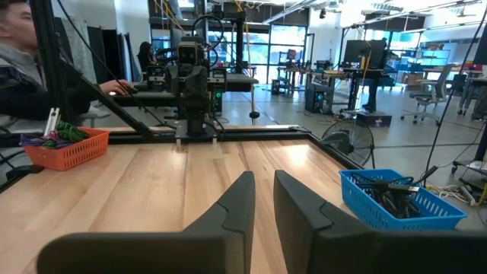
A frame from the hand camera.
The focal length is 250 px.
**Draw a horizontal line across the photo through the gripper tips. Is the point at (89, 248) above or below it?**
below

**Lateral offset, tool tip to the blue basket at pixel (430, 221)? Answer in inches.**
right by 9.4 in

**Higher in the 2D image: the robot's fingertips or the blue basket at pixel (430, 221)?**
the robot's fingertips

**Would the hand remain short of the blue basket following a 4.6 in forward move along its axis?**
yes

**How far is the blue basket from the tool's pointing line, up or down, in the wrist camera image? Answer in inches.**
down by 6.4 in

